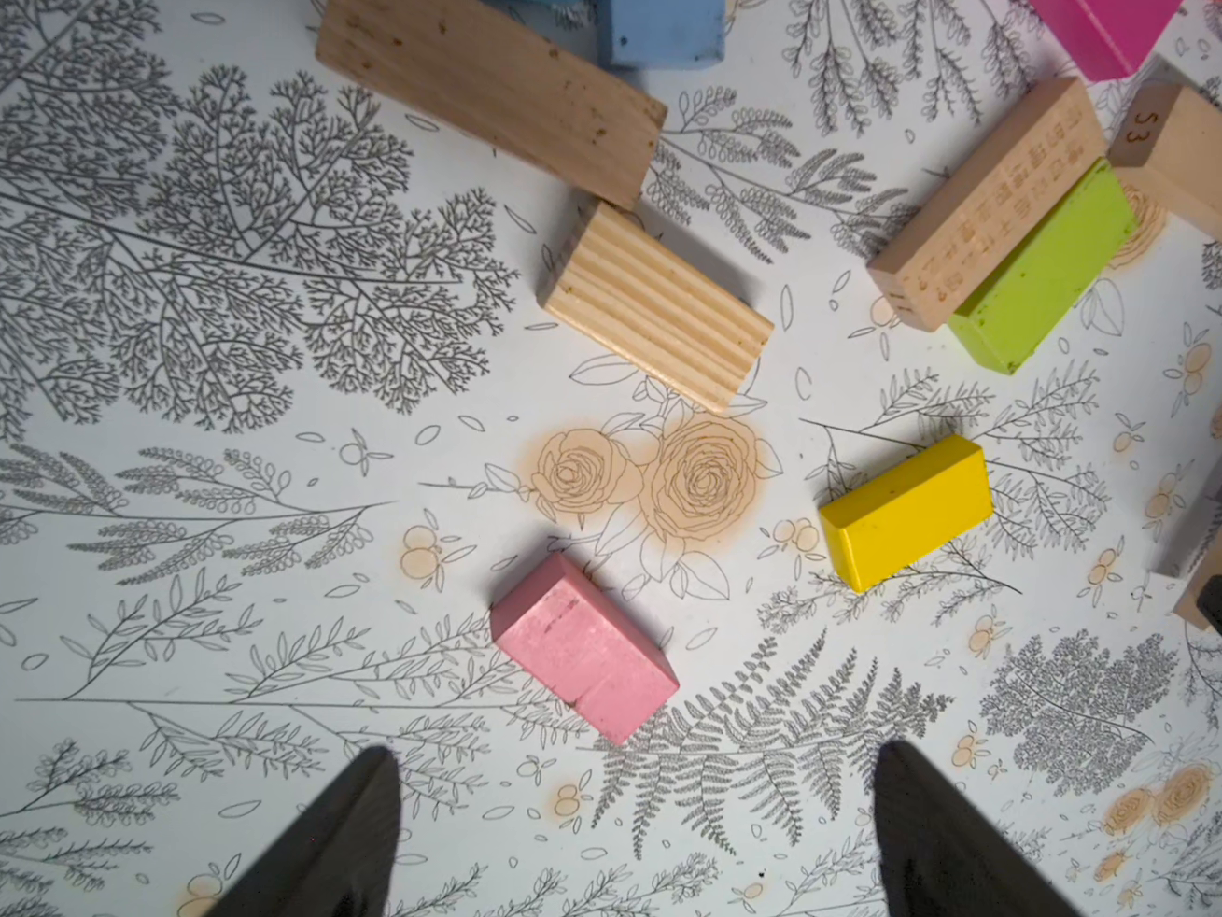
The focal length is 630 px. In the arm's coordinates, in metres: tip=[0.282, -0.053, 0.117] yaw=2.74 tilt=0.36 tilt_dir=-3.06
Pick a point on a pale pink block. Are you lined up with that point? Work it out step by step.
Pale pink block: at (580, 648)
Where the gripper would land: (521, 492)
Gap right in the picture ≈ 0.013 m
Gap up in the picture ≈ -0.043 m
Picture right, in the arm's axes = (cos(yaw), sin(yaw)) = (cos(2.74), sin(2.74)) = (-0.920, 0.391)
Picture up, in the arm's axes = (-sin(yaw), cos(yaw)) = (-0.391, -0.920)
Move = gap right × picture right + gap up × picture up = 0.013 × (-0.920, 0.391) + (-0.043) × (-0.391, -0.920) = (0.005, 0.045) m
New position = tip + move = (0.282, -0.053) + (0.005, 0.045) = (0.287, -0.008) m
Distance to move = √(0.005² + 0.045²) = 0.045 m
Lined up (within 0.02 m)? 0.045 ≥ 0.02, so no
